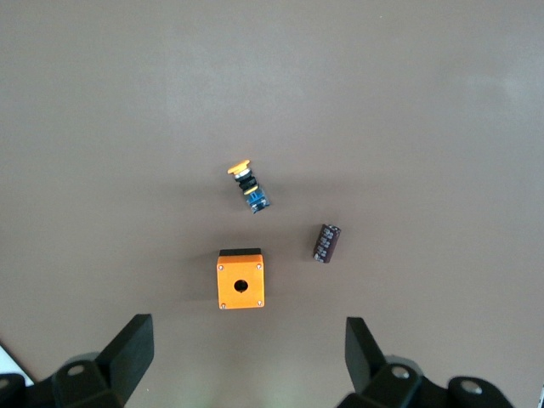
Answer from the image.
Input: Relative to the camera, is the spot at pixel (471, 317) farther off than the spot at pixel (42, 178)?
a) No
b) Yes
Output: b)
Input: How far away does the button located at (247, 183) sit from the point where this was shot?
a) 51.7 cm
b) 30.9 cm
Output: a)
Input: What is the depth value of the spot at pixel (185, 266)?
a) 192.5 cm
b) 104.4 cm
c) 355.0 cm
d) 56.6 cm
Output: d)
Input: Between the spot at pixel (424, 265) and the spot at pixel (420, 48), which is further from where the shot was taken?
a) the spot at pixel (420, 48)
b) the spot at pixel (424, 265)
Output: b)
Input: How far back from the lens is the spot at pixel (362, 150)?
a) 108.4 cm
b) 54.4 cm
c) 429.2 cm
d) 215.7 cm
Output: b)
